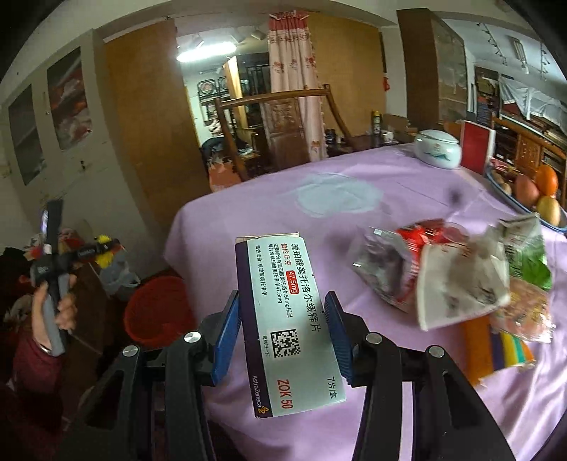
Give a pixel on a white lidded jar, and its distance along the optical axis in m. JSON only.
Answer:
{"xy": [438, 147], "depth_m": 0.400}

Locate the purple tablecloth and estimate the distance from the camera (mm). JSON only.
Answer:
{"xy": [284, 192], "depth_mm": 396}

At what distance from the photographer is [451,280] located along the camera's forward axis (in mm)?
145

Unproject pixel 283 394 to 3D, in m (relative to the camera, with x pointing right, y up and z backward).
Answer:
(0.000, -0.072, -0.085)

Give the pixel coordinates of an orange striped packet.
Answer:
[496, 351]

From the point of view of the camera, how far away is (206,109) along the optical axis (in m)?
3.540

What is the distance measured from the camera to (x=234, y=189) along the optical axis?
16.95 inches

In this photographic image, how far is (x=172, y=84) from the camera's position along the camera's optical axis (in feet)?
3.612

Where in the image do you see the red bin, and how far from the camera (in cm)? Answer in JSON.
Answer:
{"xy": [156, 309], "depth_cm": 51.6}

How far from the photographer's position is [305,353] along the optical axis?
0.326 feet

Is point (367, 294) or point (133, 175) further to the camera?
point (133, 175)

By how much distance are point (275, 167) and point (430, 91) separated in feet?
6.623

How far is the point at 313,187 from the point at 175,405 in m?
0.397

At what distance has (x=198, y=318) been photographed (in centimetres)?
20.4

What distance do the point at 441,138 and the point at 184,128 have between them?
1563 millimetres

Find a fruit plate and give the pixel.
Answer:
(532,192)

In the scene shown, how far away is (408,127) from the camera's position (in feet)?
5.615

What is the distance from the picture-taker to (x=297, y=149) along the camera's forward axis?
0.922 metres

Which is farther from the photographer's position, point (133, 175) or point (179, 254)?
point (133, 175)

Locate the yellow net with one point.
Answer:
(105, 259)

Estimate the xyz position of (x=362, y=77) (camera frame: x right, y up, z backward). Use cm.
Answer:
(81.2, 170.7, -169.6)

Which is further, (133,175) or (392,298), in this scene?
(133,175)

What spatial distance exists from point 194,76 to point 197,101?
1.855ft
